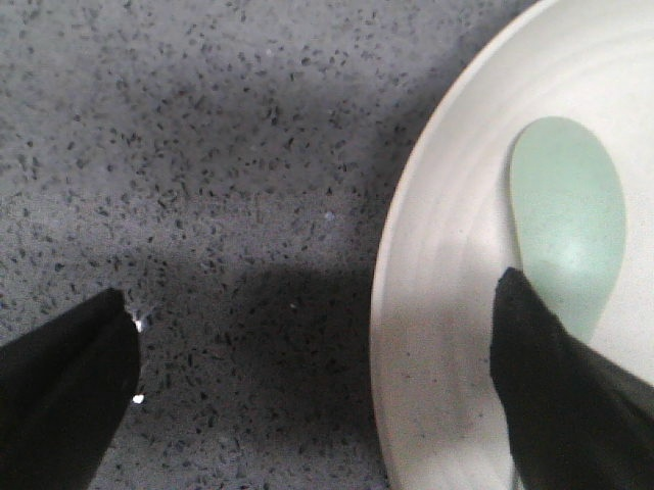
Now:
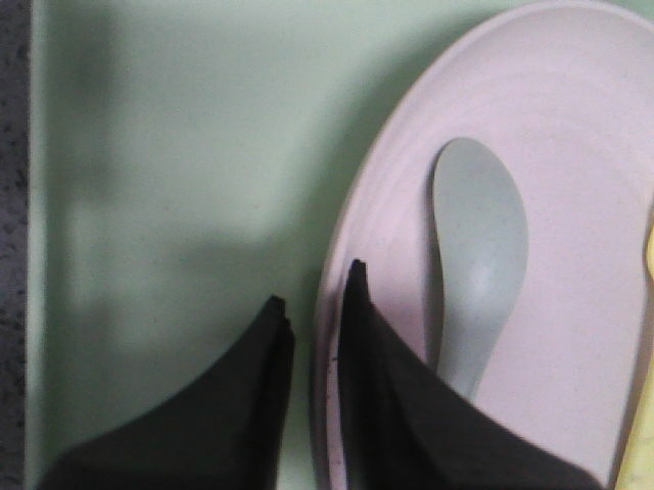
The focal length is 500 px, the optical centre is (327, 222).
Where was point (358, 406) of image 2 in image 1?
on the gripper
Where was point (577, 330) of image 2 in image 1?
out of view
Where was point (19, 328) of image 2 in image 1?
out of view
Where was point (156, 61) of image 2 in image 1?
out of view
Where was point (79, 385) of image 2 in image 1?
out of view
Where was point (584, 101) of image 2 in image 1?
out of view
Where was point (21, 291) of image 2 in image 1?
out of view
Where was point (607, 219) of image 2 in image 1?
out of view
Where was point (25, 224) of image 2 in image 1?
out of view
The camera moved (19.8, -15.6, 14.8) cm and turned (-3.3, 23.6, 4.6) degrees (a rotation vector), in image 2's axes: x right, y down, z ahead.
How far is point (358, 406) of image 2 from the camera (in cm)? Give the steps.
Match in image 1: it moves with the camera, so can't triangulate
Depth ≈ 10.3 cm
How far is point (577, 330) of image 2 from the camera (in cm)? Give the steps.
Match in image 1: out of view, so can't triangulate
Depth ≈ 18.8 cm
